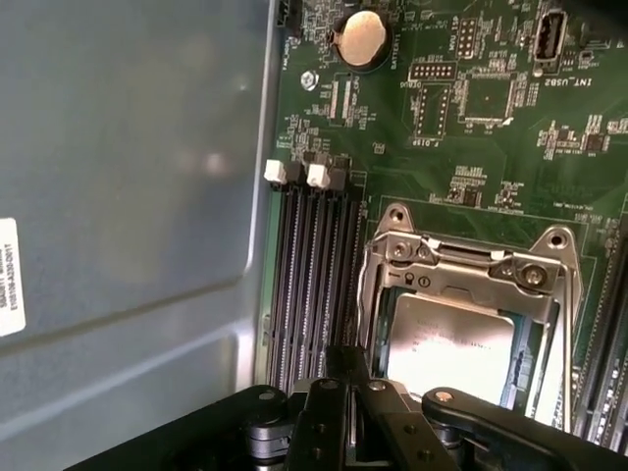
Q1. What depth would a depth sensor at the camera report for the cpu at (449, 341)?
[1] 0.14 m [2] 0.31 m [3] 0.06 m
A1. 1

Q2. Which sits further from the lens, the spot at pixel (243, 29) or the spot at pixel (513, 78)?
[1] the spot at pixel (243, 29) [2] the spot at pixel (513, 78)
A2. 1

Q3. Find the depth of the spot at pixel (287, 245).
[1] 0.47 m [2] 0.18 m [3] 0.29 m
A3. 2

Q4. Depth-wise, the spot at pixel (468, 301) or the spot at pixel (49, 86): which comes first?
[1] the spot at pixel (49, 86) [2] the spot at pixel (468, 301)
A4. 1

